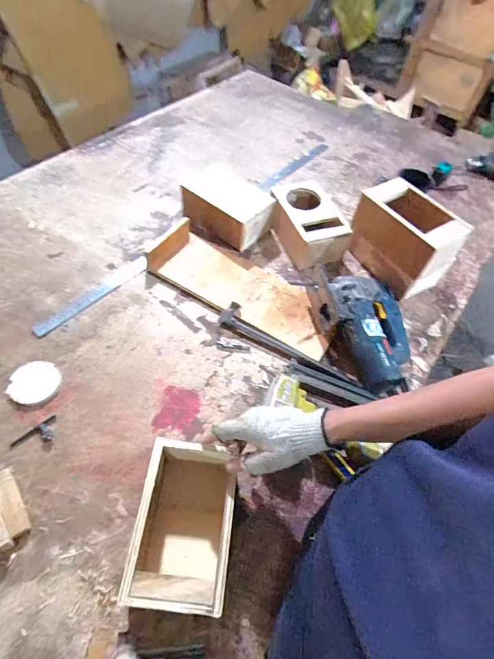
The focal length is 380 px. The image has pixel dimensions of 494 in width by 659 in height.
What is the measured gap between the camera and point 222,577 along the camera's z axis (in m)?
0.457

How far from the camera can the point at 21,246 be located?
0.831 m

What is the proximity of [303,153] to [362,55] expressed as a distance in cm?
161.2

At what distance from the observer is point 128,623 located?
477 millimetres

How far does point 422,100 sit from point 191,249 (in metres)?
1.724

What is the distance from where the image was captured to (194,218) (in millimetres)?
913

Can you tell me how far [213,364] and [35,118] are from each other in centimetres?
136.2

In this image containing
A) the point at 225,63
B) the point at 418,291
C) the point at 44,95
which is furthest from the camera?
the point at 225,63

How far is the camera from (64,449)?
59.7 centimetres

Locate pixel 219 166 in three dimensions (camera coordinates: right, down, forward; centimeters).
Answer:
(-7.7, -45.2, 105.7)

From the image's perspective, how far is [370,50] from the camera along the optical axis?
2.169 m

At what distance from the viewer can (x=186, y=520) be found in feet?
1.803

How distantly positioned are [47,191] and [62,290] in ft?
1.072

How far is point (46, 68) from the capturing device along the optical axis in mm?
1333

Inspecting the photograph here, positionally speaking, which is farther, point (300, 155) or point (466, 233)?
point (300, 155)

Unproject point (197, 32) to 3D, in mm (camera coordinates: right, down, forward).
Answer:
(-245, -1464, 1879)

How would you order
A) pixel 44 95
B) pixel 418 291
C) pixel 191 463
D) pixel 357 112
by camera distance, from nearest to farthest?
1. pixel 191 463
2. pixel 418 291
3. pixel 357 112
4. pixel 44 95

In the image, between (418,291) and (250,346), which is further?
(418,291)

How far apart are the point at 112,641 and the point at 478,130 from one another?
262.6 cm

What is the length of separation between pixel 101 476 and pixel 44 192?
0.716 meters

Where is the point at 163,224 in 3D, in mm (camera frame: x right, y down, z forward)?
(-199, -252, 912)

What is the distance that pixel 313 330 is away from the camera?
2.474 ft

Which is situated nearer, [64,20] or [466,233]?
[466,233]
